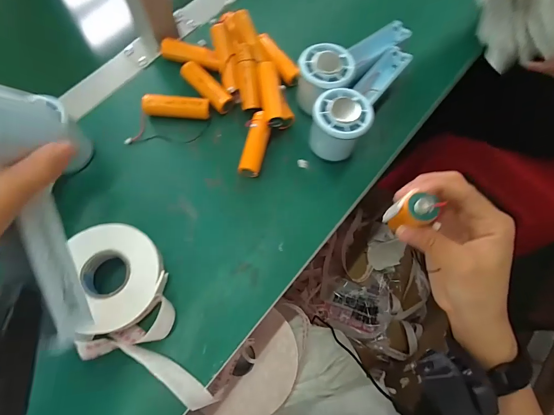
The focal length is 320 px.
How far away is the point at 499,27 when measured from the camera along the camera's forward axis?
36.7cm

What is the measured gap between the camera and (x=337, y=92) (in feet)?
1.05

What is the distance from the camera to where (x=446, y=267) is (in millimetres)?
233

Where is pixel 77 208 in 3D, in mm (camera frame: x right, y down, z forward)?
(-198, 1, 317)

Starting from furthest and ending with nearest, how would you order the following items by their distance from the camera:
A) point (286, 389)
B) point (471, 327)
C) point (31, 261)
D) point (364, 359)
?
1. point (364, 359)
2. point (286, 389)
3. point (471, 327)
4. point (31, 261)

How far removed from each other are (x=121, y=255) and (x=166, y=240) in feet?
0.14

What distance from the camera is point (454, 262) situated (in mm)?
228

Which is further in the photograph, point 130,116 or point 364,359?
point 364,359

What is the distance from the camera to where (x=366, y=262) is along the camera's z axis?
2.797 feet

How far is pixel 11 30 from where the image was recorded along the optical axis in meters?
0.49

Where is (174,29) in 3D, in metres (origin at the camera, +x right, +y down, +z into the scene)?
(-0.125, -0.218, 0.388)

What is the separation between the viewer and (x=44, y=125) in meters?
0.18

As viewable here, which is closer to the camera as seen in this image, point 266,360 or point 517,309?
point 266,360

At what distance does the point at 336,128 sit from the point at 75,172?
0.27 meters

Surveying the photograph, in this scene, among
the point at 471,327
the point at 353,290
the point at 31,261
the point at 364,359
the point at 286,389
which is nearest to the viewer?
the point at 31,261

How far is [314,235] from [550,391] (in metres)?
0.83

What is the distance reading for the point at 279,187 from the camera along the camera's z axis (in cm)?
34.7

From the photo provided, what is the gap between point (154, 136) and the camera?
0.36m

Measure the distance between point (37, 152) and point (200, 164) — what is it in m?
0.19

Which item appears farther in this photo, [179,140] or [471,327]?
[179,140]

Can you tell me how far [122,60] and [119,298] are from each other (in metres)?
0.29

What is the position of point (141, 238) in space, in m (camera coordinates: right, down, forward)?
(-0.129, 0.029, 0.302)

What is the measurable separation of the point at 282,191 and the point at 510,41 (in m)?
0.32
